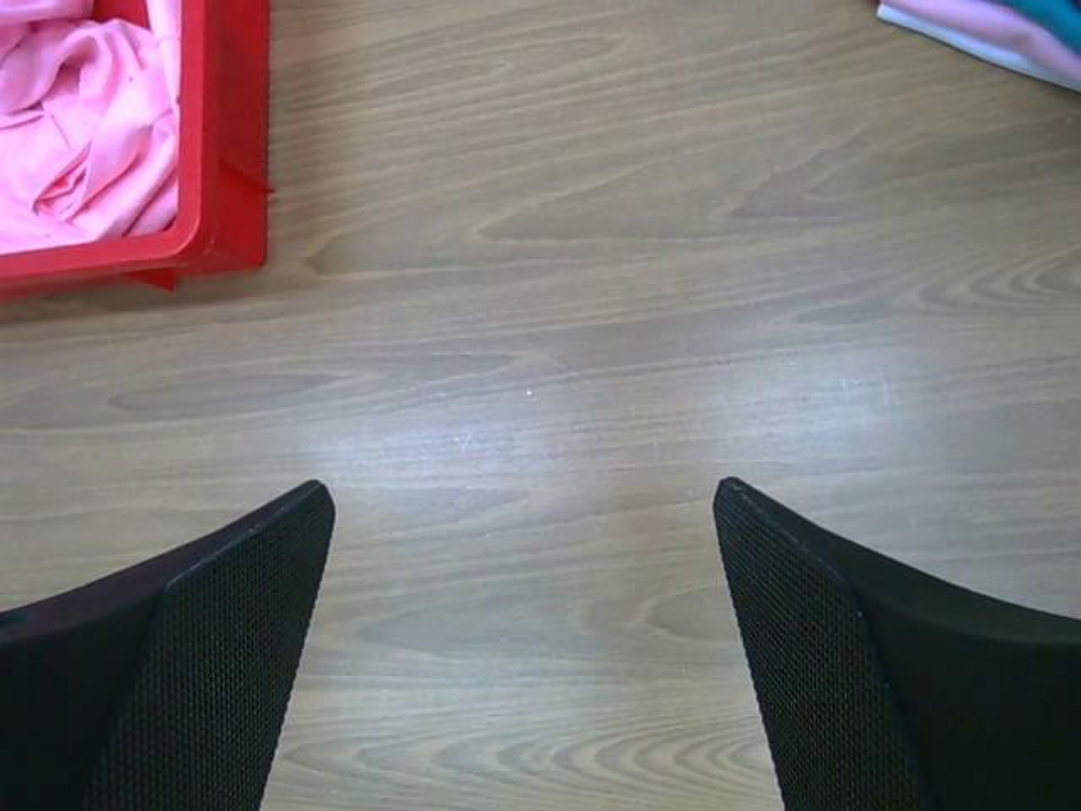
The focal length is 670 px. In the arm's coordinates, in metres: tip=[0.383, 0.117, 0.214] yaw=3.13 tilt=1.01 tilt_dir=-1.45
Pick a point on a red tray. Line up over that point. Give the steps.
Red tray: at (215, 235)
Where the gripper would land: (616, 494)
Gap right in the image ~ -0.198 m
Gap up in the image ~ 0.135 m
Image right, in the arm's axes = (cos(yaw), sin(yaw)) = (cos(3.13), sin(3.13)) = (-1.000, 0.012)
Image up, in the arm's axes = (-sin(yaw), cos(yaw)) = (-0.012, -1.000)
Move = gap right * image right + gap up * image up = -0.198 * (-1.000, 0.012) + 0.135 * (-0.012, -1.000) = (0.196, -0.137) m
New position = tip + move = (0.383, 0.117) + (0.196, -0.137) = (0.579, -0.020) m
Length of the move = sqrt(0.196**2 + (-0.137)**2) = 0.239 m
Already lined up (within 0.02 m)? 0.239 >= 0.02, so no
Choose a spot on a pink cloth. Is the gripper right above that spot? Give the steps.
Pink cloth: at (88, 88)
Where the gripper would land: (616, 494)
Gap right in the image ~ -0.313 m
Gap up in the image ~ 0.249 m
Image right, in the arm's axes = (cos(yaw), sin(yaw)) = (cos(3.13), sin(3.13)) = (-1.000, 0.012)
Image up, in the arm's axes = (-sin(yaw), cos(yaw)) = (-0.012, -1.000)
Move = gap right * image right + gap up * image up = -0.313 * (-1.000, 0.012) + 0.249 * (-0.012, -1.000) = (0.310, -0.253) m
New position = tip + move = (0.383, 0.117) + (0.310, -0.253) = (0.693, -0.136) m
Length of the move = sqrt(0.310**2 + (-0.253)**2) = 0.400 m
Lined up (within 0.02 m)? 0.400 >= 0.02, so no
